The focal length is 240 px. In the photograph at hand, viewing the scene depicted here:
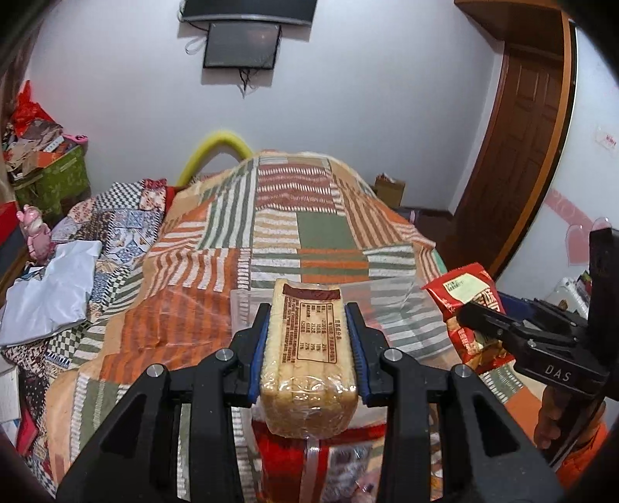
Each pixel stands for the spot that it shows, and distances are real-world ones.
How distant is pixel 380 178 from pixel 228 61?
45.38 inches

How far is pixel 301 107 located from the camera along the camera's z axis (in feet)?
4.121

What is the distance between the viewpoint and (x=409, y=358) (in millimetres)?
75

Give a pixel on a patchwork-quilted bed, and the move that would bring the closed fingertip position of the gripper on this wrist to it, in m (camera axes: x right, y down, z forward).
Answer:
(194, 271), offset (-0.182, -0.001, 0.210)

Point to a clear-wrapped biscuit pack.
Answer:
[308, 356]

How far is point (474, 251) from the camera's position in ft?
5.853

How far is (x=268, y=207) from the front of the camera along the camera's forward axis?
46.9 centimetres

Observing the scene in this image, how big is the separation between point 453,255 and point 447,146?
934mm

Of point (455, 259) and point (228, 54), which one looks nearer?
point (228, 54)

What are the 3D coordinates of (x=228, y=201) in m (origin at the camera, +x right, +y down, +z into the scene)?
(-0.182, -0.106, 0.496)

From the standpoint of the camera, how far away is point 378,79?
121.6cm

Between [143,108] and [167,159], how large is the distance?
1.260 ft

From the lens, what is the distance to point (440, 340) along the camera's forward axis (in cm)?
29.9

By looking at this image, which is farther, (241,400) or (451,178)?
(451,178)

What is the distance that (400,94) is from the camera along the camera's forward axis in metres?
1.304

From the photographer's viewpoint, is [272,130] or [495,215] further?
[495,215]

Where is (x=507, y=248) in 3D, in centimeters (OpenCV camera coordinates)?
(111.8, -0.8, 100.3)

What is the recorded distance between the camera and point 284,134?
52.91 inches

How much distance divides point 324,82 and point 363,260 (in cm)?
128.3
